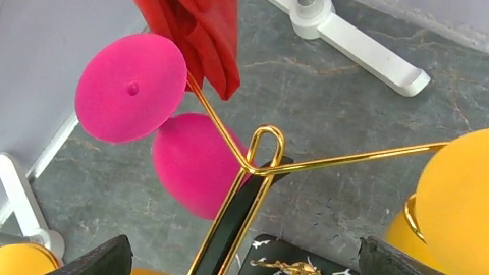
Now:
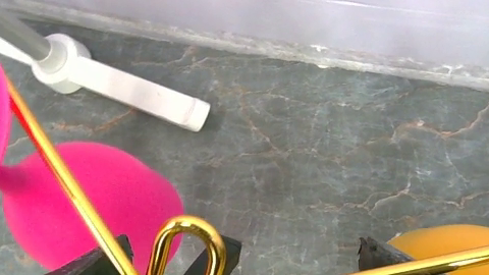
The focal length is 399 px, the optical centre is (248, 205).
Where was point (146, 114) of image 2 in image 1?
[367, 72]
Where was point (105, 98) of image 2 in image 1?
[336, 50]
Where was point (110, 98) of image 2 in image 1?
[343, 51]
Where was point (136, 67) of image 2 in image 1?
[369, 34]
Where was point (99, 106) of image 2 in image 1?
[329, 55]
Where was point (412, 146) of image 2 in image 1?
out of view
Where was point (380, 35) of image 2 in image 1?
out of view
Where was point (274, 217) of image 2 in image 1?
hidden
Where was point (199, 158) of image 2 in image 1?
[400, 119]
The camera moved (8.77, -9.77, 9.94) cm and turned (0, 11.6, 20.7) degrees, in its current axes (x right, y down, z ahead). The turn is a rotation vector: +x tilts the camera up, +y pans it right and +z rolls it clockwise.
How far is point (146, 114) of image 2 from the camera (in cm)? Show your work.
Match in image 1: (367, 72)
Lens distortion: small
Without the rotation = (367, 72) rotated by (0, -11.6, -20.7) degrees = (232, 57)
Parallax in x = 232 − 146 = 86 px
Pixels from centre = 232 − 248 = -16 px
Depth = (focal length × move right − pixels from centre × move ahead) / parallax = (399 × 8.77 − (-16) × 9.94) / 86 = (3499.23 − (-159.04)) / 86 = 3658.27 / 86 = 42.5 cm
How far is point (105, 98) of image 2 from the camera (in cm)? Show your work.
Match in image 1: (336, 50)
Lens distortion: small
Without the rotation = (336, 50) rotated by (0, -11.6, -20.7) degrees = (196, 45)
Parallax in x = 196 − 105 = 91 px
Pixels from centre = 196 − 248 = -52 px
Depth = (focal length × move right − pixels from centre × move ahead) / parallax = (399 × 8.77 − (-52) × 9.94) / 91 = (3499.23 − (-516.88)) / 91 = 4016.11 / 91 = 44.1 cm
